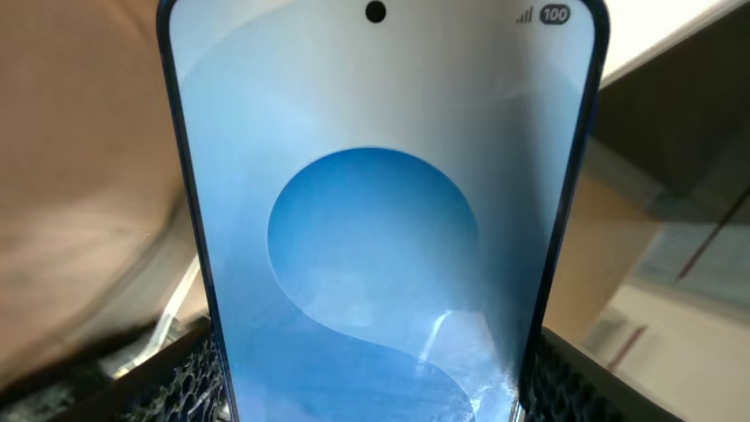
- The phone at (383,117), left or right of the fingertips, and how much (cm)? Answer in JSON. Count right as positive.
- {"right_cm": 0.2}
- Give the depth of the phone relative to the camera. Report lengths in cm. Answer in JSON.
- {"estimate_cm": 7.4}
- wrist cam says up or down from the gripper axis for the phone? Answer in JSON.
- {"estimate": "up"}
